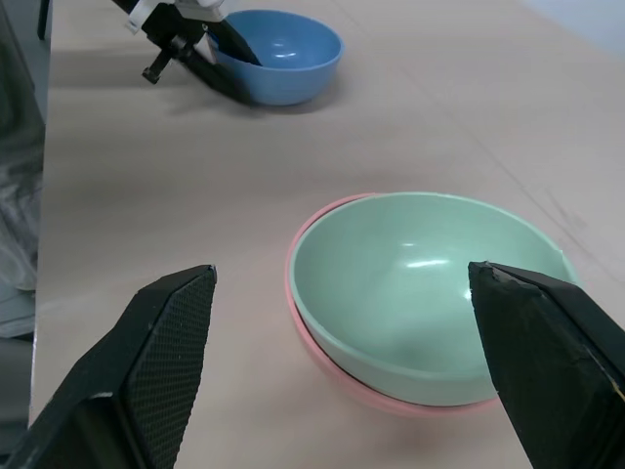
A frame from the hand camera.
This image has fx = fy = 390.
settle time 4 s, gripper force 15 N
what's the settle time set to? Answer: 4 s
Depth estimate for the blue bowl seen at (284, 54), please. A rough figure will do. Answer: ~0.44 metres
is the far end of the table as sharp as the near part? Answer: No, the far end looks softer and a bit blurry.
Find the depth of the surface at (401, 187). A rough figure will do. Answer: ~0.33 metres
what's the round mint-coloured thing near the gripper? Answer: a bowl
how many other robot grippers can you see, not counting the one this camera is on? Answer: one
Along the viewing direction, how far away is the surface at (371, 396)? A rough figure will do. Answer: ~0.17 metres
